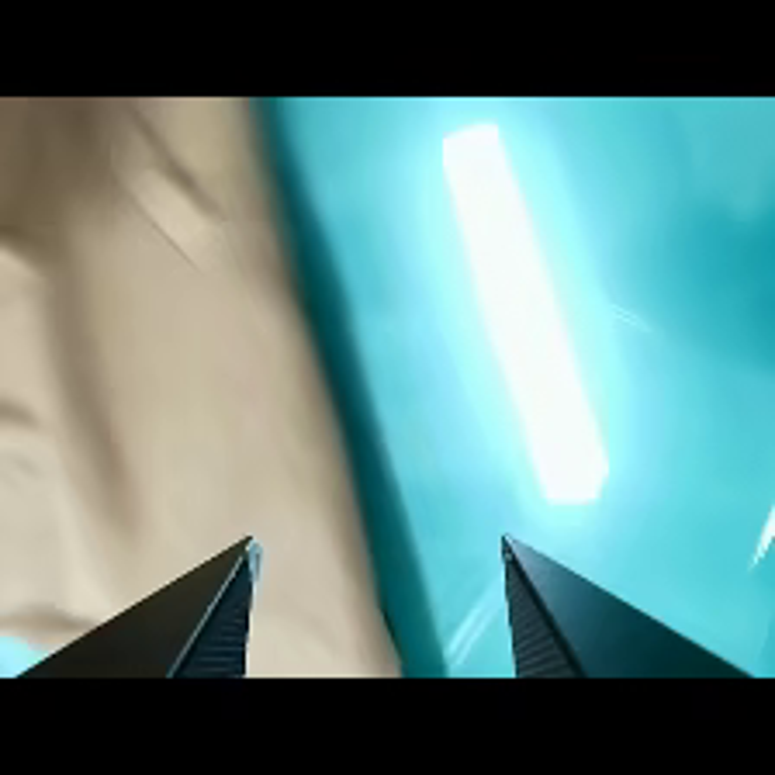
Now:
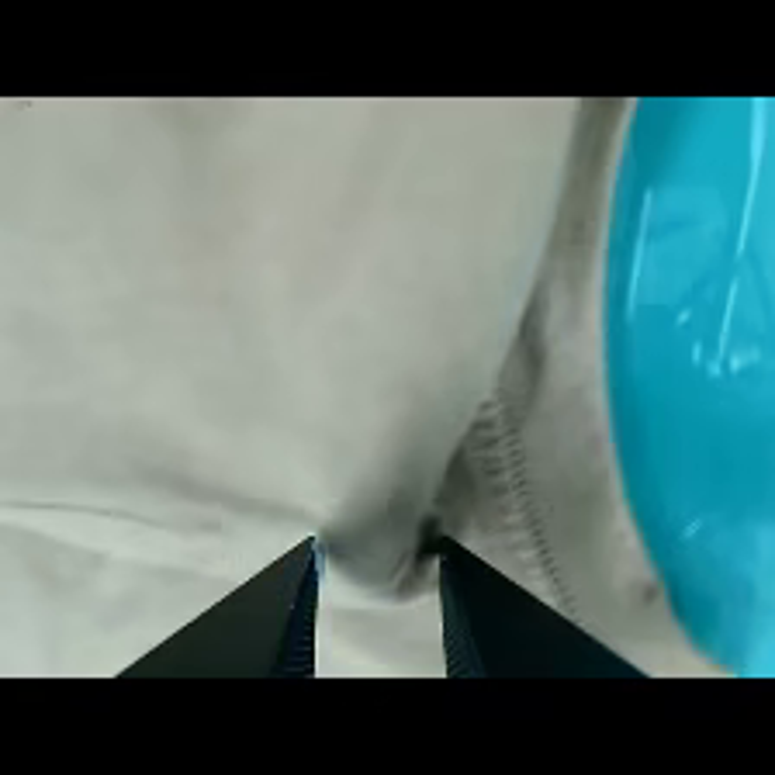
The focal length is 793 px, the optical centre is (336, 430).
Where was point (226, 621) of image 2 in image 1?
on the gripper
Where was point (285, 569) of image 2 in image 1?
on the gripper
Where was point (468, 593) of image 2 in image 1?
on the gripper
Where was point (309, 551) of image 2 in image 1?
on the gripper
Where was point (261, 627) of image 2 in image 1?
on the gripper
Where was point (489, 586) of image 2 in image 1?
on the gripper
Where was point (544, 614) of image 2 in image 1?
on the gripper
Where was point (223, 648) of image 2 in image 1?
on the gripper
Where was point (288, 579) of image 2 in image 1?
on the gripper
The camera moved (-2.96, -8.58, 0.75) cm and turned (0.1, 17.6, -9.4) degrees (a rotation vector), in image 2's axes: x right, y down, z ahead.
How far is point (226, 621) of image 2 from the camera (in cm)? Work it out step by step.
Same point in image 1: it moves with the camera, so can't triangulate
Depth by eye: about 12.2 cm
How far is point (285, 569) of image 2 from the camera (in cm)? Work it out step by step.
Same point in image 1: it moves with the camera, so can't triangulate
Depth by eye: about 14.3 cm
